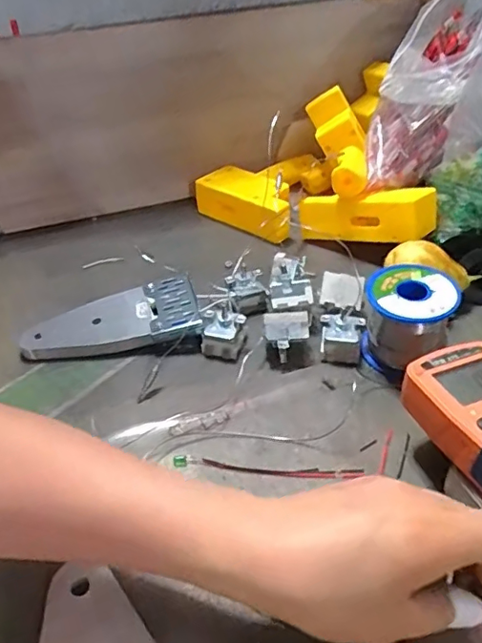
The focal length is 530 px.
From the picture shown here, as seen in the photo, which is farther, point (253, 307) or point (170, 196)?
point (170, 196)

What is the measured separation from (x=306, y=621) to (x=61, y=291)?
422mm

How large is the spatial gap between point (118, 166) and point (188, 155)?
0.283ft

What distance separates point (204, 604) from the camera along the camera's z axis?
29.1 cm

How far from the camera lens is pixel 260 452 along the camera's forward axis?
374mm

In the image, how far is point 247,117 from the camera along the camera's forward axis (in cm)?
64.2

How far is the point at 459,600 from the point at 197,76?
55.5 centimetres

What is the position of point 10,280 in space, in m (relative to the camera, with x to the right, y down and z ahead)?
(-0.251, -0.044, 0.564)

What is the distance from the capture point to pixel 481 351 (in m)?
0.35

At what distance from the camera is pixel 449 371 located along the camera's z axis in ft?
1.10

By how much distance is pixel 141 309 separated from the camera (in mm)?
474

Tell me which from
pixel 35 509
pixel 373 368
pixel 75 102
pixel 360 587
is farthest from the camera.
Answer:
pixel 75 102

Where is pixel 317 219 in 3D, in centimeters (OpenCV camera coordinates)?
(7.9, -10.7, 56.2)

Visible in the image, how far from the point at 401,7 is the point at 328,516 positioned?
608 mm

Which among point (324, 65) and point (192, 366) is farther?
point (324, 65)

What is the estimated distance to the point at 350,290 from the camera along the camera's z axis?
0.47m

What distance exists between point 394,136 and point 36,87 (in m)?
0.37

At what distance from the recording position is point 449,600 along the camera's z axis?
24.2 cm

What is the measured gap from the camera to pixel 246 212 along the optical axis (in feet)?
2.00

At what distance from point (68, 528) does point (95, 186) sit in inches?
19.22

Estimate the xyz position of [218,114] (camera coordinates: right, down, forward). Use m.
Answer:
(-0.028, -0.249, 0.634)

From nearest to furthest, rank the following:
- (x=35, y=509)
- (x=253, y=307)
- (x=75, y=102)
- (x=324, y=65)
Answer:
1. (x=35, y=509)
2. (x=253, y=307)
3. (x=75, y=102)
4. (x=324, y=65)
